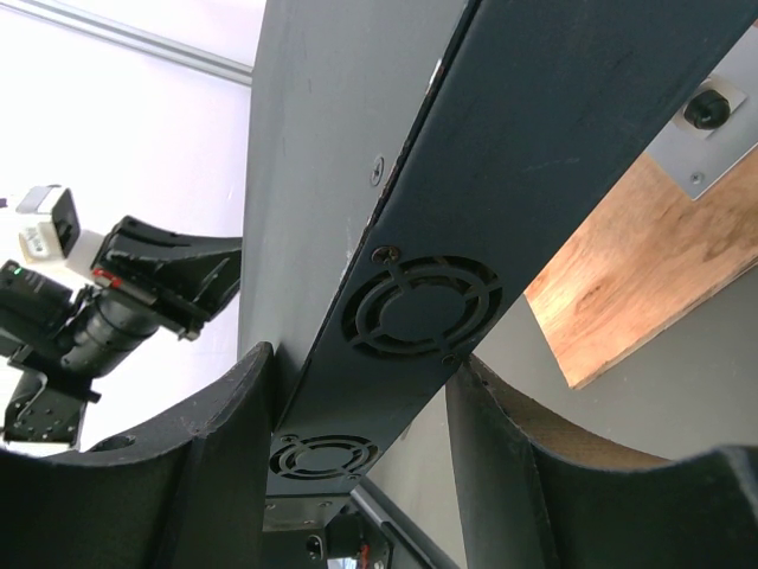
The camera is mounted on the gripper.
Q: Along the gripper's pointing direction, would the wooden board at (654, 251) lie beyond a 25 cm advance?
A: No.
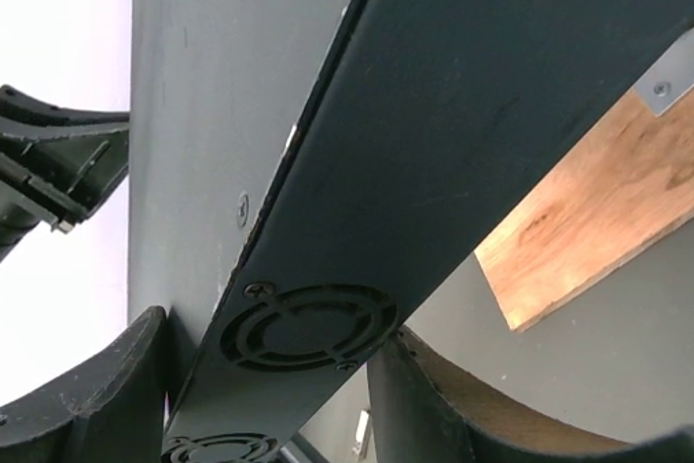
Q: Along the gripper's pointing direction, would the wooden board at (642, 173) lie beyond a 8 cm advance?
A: Yes.
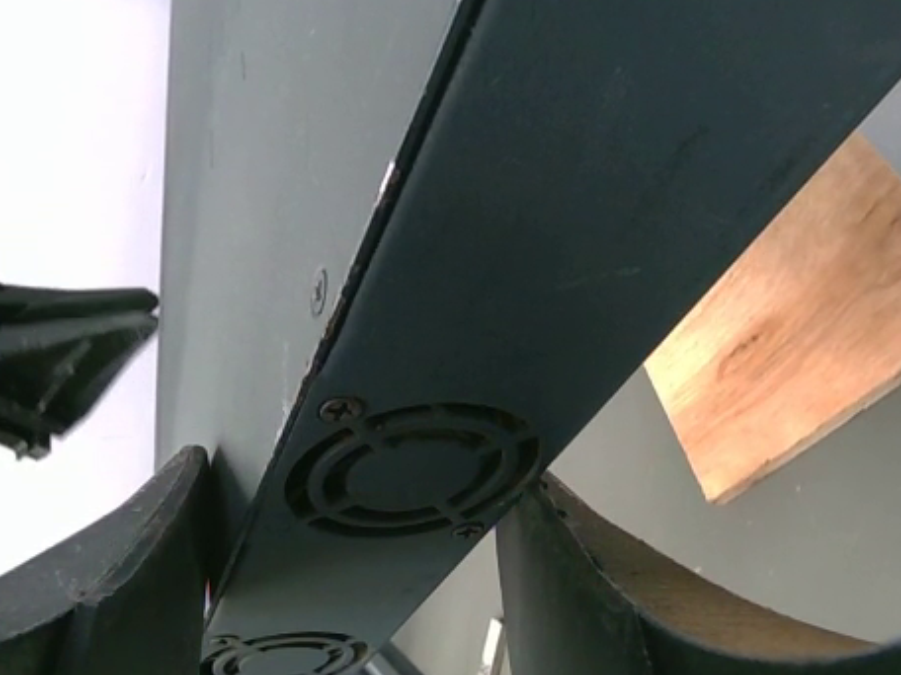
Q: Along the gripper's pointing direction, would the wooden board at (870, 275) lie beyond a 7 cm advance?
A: Yes.
